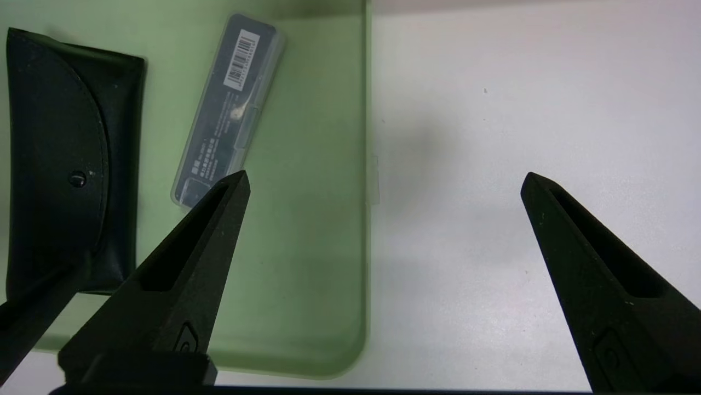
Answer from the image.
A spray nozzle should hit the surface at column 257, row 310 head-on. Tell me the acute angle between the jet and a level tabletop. 89°
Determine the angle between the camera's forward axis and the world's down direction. 10°
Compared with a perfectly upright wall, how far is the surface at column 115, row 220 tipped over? 23°
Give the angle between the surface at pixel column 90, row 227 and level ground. 15°
